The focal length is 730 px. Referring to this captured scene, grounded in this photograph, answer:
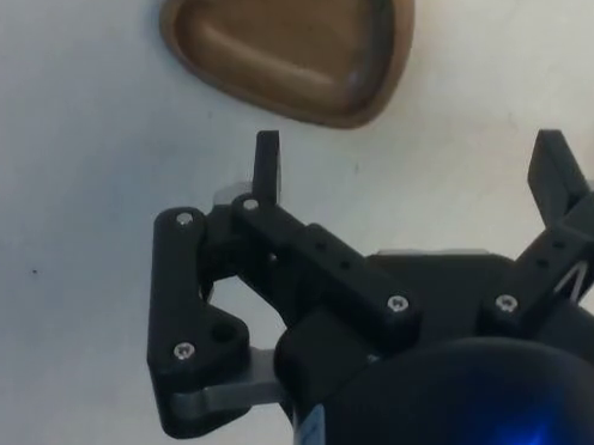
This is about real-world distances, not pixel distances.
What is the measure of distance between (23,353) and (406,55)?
0.887 ft

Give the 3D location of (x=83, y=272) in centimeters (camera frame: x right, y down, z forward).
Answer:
(-11.0, 2.6, 38.0)

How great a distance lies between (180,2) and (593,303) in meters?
0.263

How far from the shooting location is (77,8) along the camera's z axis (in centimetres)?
29.8

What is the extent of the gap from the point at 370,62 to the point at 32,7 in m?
0.138

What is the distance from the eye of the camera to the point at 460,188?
34.6cm

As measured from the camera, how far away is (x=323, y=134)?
33.1cm

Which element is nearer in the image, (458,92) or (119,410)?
(458,92)

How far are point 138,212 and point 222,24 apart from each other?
107 millimetres

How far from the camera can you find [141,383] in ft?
1.412

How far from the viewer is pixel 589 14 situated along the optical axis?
294mm

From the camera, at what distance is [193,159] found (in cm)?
33.9

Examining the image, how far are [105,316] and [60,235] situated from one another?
0.057m

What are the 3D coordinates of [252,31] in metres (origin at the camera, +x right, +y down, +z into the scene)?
(-0.018, -0.077, 0.299)

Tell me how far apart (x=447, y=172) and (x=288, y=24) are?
0.103 m

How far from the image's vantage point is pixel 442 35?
0.988 ft

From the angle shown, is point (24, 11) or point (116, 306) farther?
point (116, 306)

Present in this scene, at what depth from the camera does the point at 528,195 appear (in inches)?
13.67

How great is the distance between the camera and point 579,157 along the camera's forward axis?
1.094 feet

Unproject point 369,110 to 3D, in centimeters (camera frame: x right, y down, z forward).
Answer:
(3.2, -4.9, 31.9)
